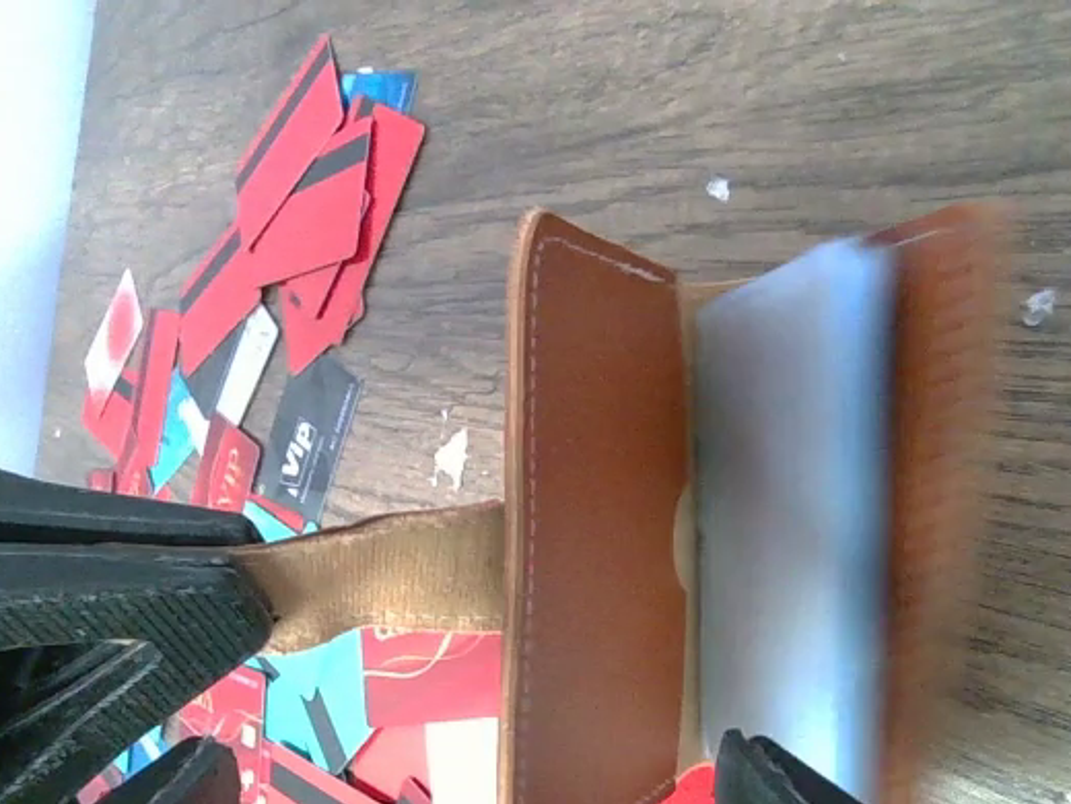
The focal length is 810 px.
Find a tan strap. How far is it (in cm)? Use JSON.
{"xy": [410, 567], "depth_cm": 11.8}
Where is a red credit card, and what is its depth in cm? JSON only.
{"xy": [305, 118], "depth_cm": 34.2}
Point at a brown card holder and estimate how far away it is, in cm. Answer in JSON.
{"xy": [579, 565], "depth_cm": 12.4}
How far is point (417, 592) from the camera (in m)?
0.12
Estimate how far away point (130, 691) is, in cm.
11.3
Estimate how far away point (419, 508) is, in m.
0.27
